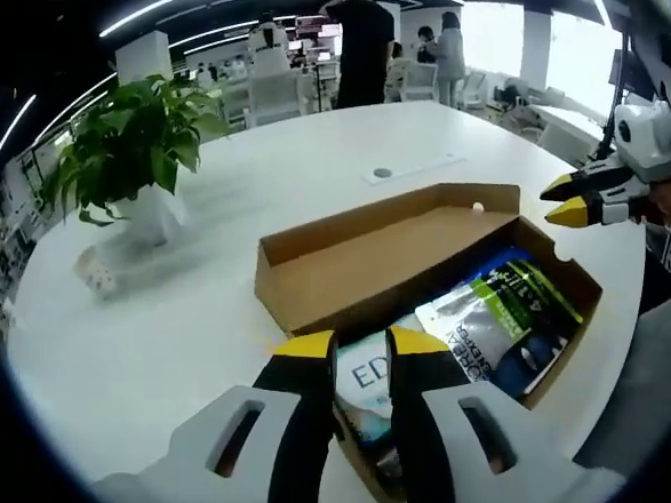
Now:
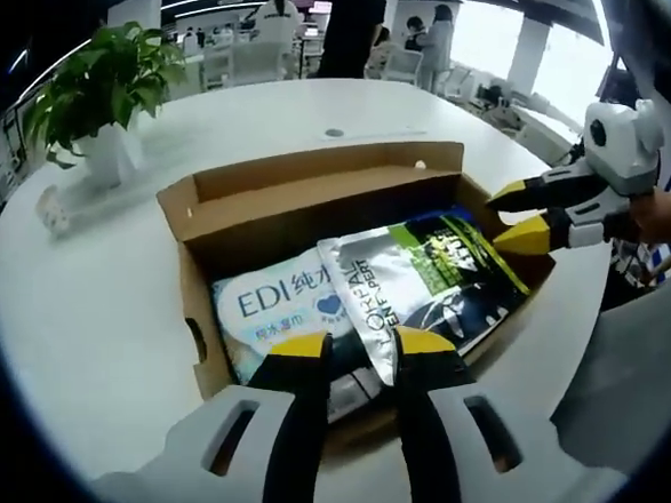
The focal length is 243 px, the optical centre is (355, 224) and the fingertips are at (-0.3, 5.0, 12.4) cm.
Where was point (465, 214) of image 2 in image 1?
[526, 255]
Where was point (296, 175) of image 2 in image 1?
[360, 229]
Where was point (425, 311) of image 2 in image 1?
[508, 354]
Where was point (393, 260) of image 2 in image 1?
[479, 314]
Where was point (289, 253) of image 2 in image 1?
[389, 318]
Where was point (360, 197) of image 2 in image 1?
[445, 261]
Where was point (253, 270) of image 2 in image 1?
[359, 339]
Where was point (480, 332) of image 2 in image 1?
[547, 363]
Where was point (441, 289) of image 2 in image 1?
[518, 334]
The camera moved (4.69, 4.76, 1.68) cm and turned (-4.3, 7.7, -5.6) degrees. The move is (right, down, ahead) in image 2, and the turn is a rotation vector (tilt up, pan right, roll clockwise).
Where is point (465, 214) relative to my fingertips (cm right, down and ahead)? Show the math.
Match in image 1: (526, 255)
Lens distortion: too large to triangulate
Estimated depth ≈ 25.4 cm
Right of the camera ≈ 12.5 cm
Down from the camera ≈ -1.2 cm
Offset = (right, down, depth) - fingertips = (12.5, -1.2, 25.4) - (-0.3, 5.0, 12.4) = (12.8, -6.2, 13.0) cm
Is that point where the fingertips would close? no
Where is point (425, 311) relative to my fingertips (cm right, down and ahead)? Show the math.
Match in image 1: (508, 354)
Lens distortion: too large to triangulate
Estimated depth ≈ 15.6 cm
Right of the camera ≈ 4.9 cm
Down from the camera ≈ 6.0 cm
Offset = (right, down, depth) - fingertips = (4.9, 6.0, 15.6) - (-0.3, 5.0, 12.4) = (5.2, 1.0, 3.2) cm
Is that point where the fingertips would close? no
